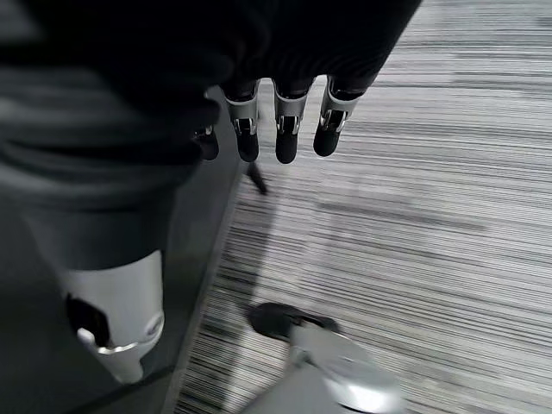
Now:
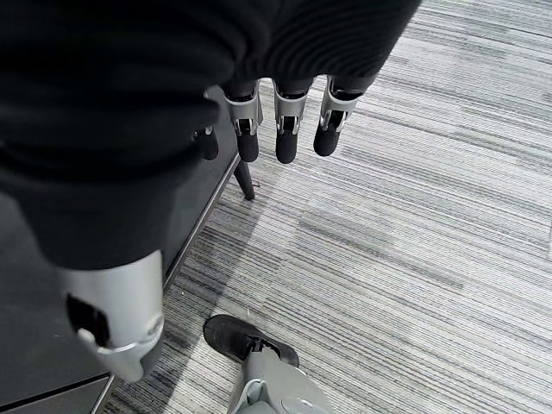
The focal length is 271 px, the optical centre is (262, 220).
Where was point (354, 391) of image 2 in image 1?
[398, 345]
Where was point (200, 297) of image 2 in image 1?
[237, 291]
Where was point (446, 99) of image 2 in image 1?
[437, 50]
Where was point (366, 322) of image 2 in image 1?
[398, 281]
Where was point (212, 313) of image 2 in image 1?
[251, 303]
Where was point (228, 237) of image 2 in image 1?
[251, 232]
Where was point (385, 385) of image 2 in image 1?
[427, 335]
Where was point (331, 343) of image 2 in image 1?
[369, 308]
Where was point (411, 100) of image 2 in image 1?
[402, 60]
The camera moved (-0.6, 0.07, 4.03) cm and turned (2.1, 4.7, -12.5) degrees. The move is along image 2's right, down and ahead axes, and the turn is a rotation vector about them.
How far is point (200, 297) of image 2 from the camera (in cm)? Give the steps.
In image 1: (237, 291)
Lens distortion: small
With the camera's turn undone = (237, 291) rotated by (-2.1, -4.7, 12.5) degrees = (198, 293)
Parallax in y = 293 − 297 = -4 px, too small to triangulate
Depth by eye ≈ 59.0 cm
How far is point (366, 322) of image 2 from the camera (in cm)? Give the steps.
In image 1: (398, 281)
Lens distortion: small
With the camera's turn undone = (398, 281) rotated by (-2.1, -4.7, 12.5) degrees = (356, 314)
Parallax in x = 356 − 366 = -10 px
Pixels from centre = 356 − 262 = 94 px
Depth = (focal length × move right − pixels from centre × move ahead) / parallax = (271 × (-0.6) − 94 × 4.03) / (-10) = (-162.6 − 378.82) / (-10) = -541.42 / (-10) = 54.1 cm
